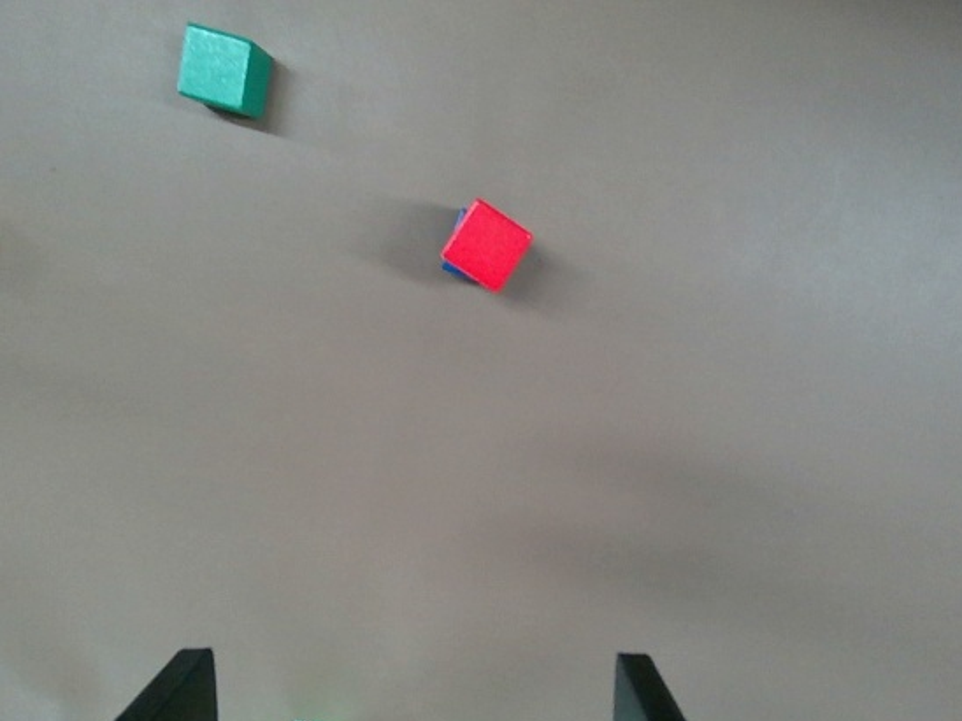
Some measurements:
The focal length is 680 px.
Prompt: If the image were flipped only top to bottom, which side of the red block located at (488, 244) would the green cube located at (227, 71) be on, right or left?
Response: left

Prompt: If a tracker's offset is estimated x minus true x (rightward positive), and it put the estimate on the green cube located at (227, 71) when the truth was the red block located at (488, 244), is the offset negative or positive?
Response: negative

